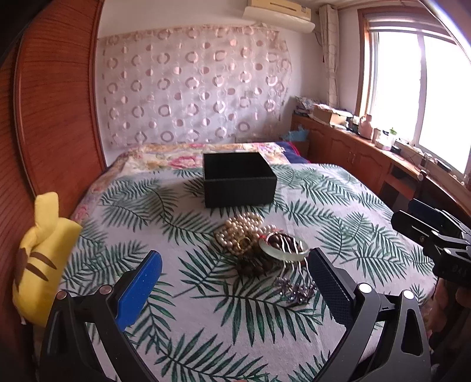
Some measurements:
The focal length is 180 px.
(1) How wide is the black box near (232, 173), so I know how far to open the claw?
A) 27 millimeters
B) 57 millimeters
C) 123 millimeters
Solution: C
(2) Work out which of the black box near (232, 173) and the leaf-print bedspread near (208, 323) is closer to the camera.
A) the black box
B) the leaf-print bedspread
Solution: B
